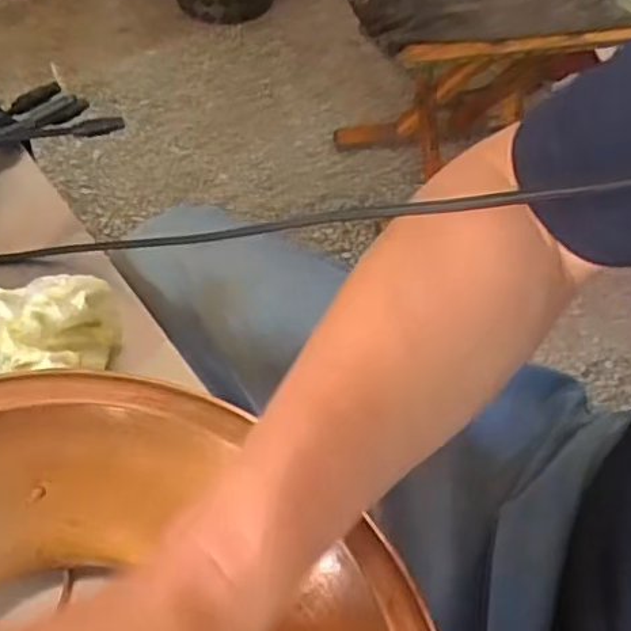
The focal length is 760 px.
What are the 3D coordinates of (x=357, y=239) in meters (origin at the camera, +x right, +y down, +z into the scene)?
(0.054, -0.112, 1.147)

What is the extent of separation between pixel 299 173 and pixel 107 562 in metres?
0.962

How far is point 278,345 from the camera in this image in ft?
1.549

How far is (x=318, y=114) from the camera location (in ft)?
4.428

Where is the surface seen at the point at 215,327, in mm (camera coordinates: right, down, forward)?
(-66, 8, 472)

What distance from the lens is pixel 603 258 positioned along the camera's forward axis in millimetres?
334

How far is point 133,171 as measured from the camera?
119.6cm

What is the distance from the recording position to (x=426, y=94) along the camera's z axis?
1.123 m

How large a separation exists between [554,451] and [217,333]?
0.209 metres

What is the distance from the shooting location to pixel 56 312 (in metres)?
0.391

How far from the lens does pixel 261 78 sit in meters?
1.370

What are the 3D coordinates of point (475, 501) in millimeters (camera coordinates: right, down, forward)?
(88, 107, 451)

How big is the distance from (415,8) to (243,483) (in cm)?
89.5

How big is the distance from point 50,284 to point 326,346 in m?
0.176

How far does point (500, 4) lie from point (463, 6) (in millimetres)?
50

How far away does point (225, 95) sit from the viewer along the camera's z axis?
134.1 cm

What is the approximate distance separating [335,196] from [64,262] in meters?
0.775

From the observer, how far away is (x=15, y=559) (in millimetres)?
333
